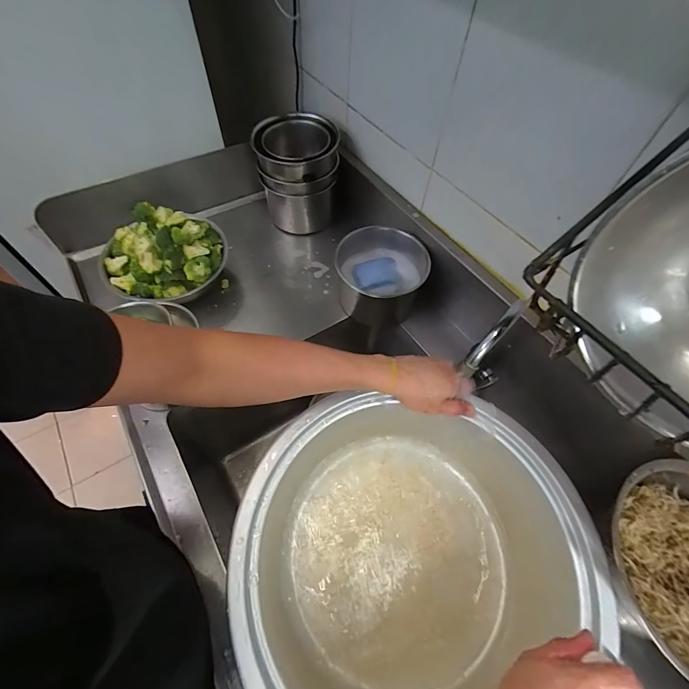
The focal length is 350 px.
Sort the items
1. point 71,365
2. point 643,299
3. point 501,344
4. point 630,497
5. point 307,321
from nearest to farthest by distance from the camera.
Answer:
point 643,299
point 71,365
point 630,497
point 501,344
point 307,321

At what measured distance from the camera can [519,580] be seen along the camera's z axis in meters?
0.52

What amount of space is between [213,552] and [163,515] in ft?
0.36

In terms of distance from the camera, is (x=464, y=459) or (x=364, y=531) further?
(x=464, y=459)

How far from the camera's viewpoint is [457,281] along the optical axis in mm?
777

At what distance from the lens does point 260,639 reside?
1.214 feet

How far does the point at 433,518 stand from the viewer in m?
0.56

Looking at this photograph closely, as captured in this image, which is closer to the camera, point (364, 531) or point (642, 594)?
point (642, 594)

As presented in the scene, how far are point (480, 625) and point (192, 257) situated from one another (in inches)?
32.08

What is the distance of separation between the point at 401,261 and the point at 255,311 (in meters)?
0.36

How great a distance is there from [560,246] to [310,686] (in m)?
0.58

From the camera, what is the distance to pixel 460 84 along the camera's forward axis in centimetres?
63.3

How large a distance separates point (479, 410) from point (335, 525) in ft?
0.94

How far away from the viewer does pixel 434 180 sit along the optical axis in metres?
0.70

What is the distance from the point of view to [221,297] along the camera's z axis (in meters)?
0.81

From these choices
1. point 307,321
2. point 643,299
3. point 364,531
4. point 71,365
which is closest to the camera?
point 643,299

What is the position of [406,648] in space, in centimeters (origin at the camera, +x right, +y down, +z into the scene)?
(8.6, 42.1, 48.1)

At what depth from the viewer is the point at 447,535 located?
1.817 ft

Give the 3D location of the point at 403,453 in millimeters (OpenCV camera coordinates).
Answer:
(105, 193, 618)

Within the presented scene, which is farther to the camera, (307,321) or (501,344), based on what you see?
(307,321)

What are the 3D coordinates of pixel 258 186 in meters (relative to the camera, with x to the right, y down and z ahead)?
(-0.239, -0.438, 0.962)

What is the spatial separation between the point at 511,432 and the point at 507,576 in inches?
9.03

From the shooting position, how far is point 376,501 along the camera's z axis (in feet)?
1.87
